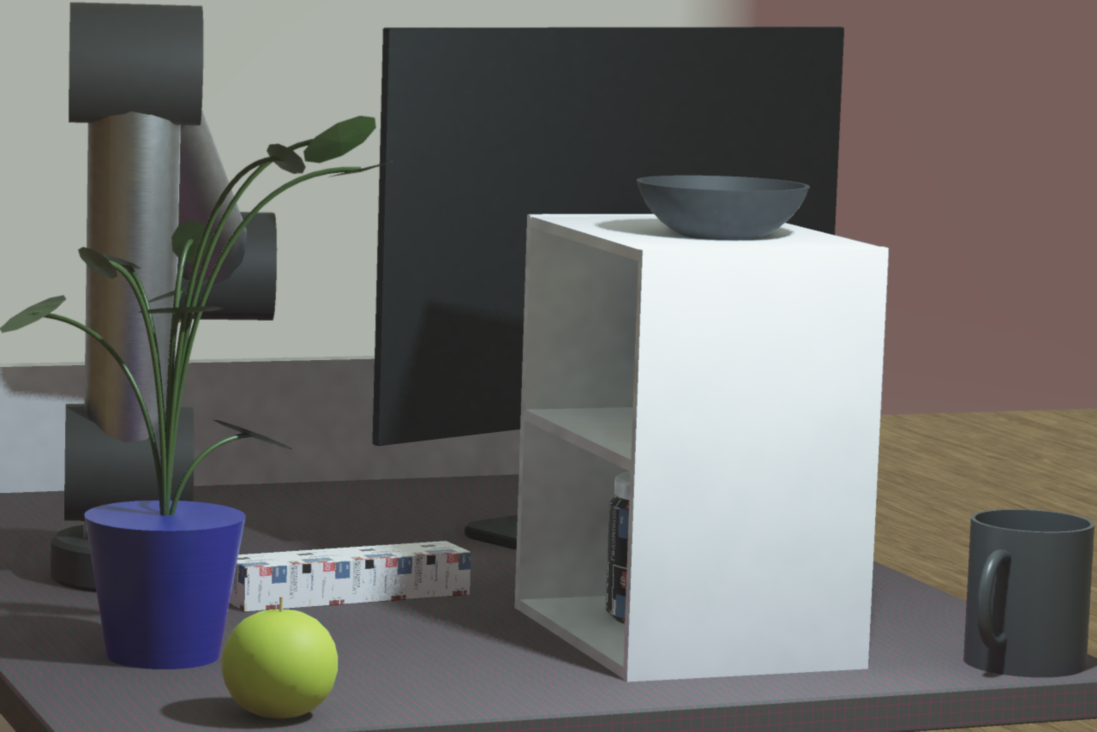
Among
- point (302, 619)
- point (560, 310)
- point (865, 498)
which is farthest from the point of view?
point (560, 310)

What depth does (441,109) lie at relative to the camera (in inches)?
102.74

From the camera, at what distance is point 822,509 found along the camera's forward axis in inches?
91.34

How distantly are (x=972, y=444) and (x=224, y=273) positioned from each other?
4.72 metres

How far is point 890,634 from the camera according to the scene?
8.089ft

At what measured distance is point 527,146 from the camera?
105.52 inches

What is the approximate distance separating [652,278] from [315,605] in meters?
0.43

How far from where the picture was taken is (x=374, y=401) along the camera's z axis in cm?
260.8

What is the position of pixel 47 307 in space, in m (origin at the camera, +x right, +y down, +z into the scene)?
(-0.359, -0.042, 2.303)

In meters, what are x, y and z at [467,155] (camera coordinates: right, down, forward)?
(-0.066, -0.173, 2.635)

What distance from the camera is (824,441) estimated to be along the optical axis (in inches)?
91.06

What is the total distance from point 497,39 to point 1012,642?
0.68 metres

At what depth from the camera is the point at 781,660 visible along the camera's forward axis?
232.6 cm

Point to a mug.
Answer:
(1028,592)

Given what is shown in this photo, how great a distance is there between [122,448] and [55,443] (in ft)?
1.42

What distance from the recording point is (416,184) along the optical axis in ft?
8.54

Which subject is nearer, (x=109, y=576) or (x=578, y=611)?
(x=109, y=576)

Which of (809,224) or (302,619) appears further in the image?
(809,224)
